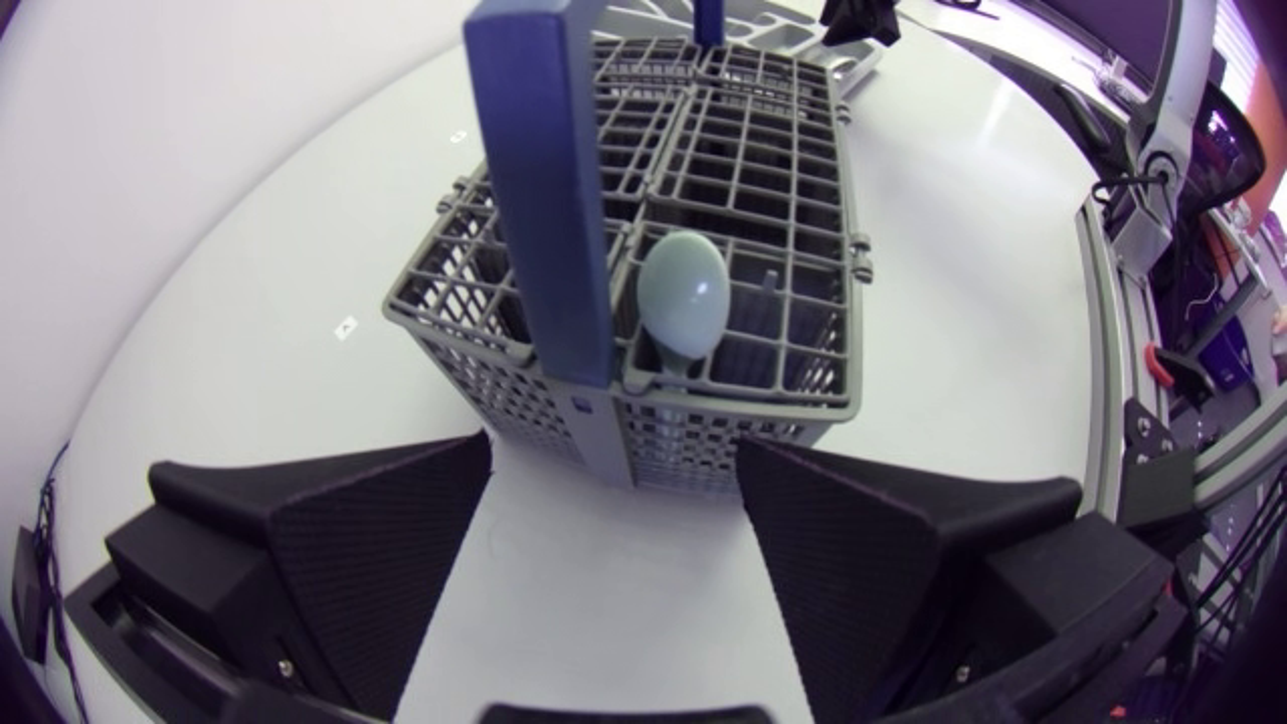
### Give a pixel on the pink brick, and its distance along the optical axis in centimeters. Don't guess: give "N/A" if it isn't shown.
N/A

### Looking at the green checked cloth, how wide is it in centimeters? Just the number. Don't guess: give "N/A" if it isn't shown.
N/A

